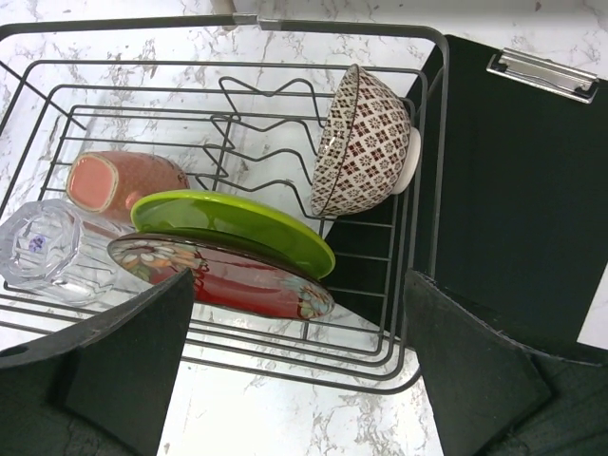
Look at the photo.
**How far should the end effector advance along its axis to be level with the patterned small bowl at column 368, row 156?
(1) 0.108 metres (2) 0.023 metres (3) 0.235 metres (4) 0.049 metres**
1

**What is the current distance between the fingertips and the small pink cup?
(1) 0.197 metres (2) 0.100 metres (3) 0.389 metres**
1

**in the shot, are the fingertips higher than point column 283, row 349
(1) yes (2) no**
1

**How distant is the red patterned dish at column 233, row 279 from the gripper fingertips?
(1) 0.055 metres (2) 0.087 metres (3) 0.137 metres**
3

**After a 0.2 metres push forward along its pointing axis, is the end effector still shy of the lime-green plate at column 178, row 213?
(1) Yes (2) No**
2

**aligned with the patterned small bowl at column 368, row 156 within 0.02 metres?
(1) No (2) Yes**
1

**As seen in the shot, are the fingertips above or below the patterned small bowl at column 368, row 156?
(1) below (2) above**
1

